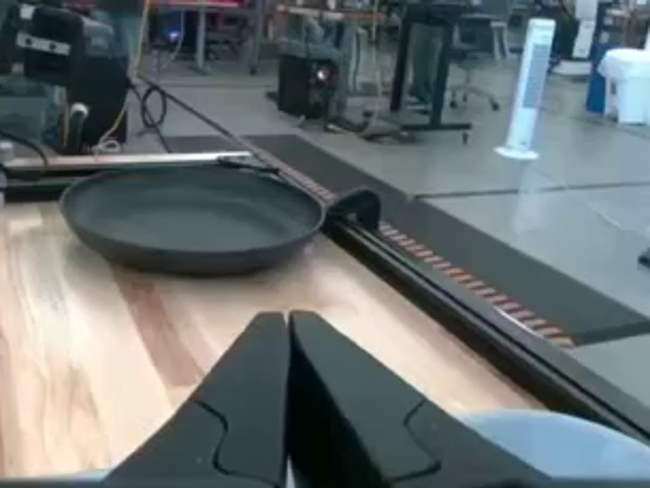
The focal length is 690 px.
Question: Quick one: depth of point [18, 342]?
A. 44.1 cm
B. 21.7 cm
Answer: A

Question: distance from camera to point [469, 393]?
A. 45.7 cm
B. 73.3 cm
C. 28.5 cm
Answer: A

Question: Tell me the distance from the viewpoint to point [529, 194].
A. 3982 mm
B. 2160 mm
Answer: A

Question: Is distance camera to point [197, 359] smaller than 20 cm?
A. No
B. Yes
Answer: A

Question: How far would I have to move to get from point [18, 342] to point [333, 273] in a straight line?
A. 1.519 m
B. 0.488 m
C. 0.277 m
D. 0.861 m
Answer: C

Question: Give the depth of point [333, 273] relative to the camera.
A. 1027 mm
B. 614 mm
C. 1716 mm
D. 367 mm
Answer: B

